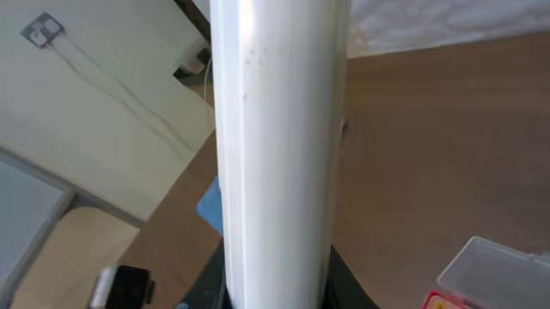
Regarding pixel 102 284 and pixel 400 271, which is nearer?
pixel 102 284

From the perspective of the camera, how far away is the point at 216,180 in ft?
2.356

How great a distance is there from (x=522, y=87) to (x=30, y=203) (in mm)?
1709

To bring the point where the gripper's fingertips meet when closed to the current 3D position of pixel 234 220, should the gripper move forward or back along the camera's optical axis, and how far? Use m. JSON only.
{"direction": "back", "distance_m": 0.036}

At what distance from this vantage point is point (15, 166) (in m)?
1.230

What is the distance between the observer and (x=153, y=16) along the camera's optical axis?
1456 mm

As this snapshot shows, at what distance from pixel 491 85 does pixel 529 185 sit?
6.61 inches

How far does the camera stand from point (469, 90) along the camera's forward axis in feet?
1.366

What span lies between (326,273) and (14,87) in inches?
64.55

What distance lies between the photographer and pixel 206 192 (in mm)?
718

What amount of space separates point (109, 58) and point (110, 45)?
0.062 meters

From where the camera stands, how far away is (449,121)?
40.8 centimetres

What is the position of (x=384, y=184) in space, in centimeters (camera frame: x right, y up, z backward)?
(16.4, -4.2, -41.5)

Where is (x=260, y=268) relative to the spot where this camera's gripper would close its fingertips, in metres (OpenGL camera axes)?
(-0.003, 0.006, 0.037)

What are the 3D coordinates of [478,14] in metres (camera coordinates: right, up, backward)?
(0.318, 0.221, -0.433)

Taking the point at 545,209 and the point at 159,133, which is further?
the point at 159,133

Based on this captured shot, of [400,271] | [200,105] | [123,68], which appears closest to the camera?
[400,271]

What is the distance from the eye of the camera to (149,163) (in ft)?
5.290

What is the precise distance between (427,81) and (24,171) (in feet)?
5.215

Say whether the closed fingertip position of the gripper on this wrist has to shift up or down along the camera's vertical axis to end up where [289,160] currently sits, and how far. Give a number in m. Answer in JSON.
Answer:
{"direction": "up", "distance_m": 0.030}

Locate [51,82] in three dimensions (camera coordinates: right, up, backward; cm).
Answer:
(-101.6, 33.8, -127.8)

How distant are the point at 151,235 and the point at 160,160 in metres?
0.951

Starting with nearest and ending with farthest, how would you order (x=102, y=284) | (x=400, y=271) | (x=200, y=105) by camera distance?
1. (x=102, y=284)
2. (x=400, y=271)
3. (x=200, y=105)

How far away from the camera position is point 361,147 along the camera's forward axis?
0.485m

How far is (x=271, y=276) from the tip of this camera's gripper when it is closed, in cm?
3.7

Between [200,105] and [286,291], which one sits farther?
[200,105]

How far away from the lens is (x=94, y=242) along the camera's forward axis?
142.2 cm
